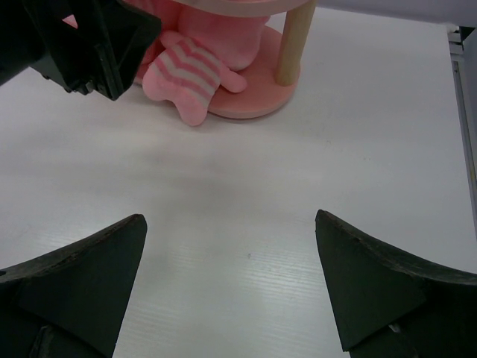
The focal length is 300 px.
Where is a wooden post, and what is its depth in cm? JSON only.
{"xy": [300, 16], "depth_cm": 32.4}
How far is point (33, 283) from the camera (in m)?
0.069
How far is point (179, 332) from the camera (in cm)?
32.3
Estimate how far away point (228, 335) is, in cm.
32.4
